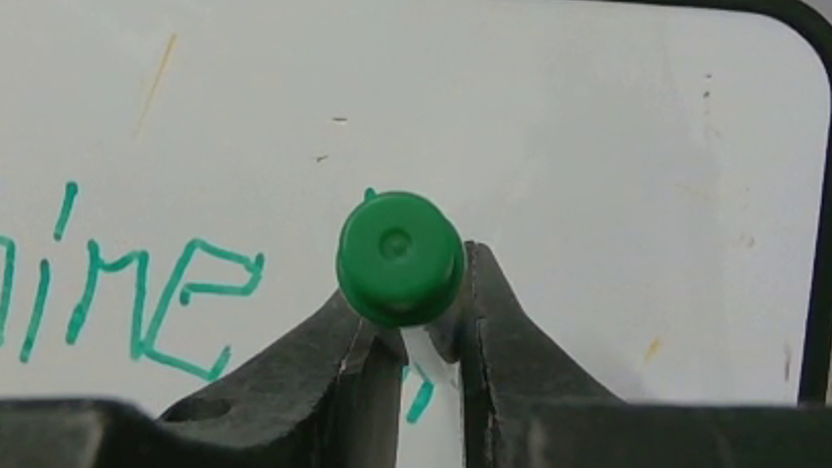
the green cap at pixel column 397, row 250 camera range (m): 0.095
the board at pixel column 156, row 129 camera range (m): 0.195
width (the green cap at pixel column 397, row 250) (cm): 1.5
